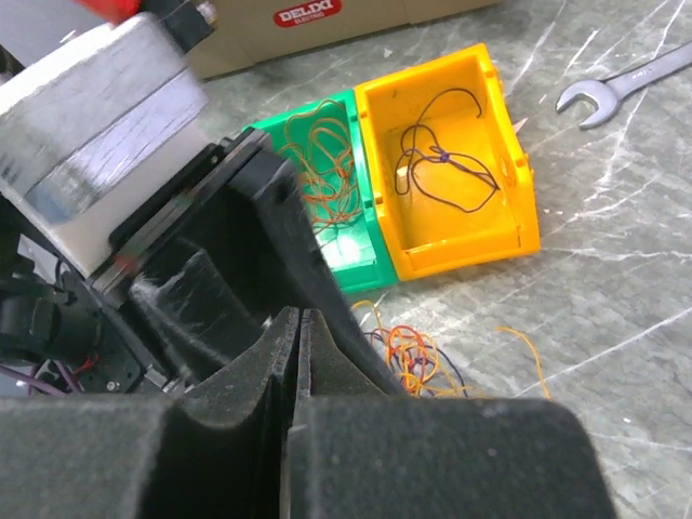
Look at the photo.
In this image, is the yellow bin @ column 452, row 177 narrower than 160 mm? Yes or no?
yes

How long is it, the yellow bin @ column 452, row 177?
183 mm

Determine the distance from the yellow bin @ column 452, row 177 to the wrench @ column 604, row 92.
153 mm

